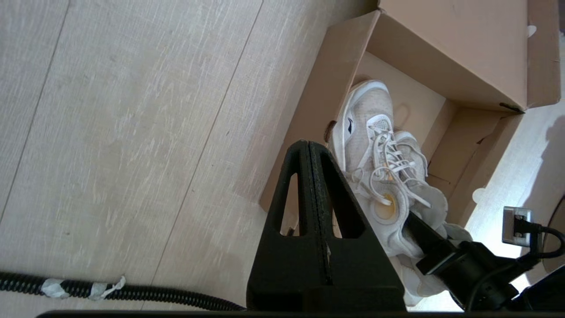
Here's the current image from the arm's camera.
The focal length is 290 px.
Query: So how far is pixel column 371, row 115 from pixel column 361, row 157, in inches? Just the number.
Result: 2.7
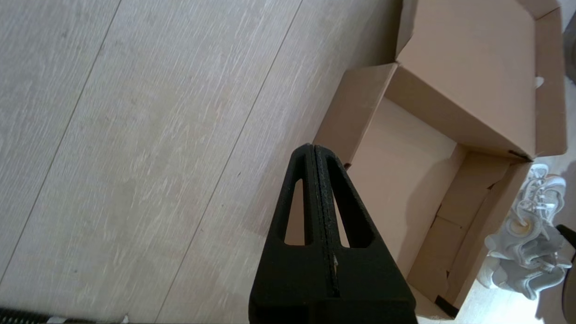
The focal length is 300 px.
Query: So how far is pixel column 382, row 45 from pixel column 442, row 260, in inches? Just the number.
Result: 16.4
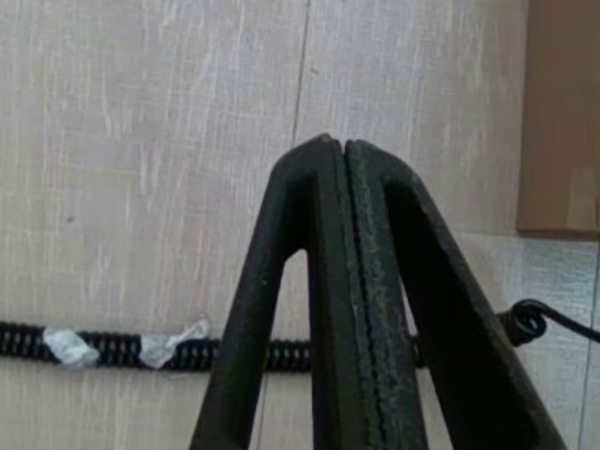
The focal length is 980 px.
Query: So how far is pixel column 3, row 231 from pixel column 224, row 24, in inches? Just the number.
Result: 7.4
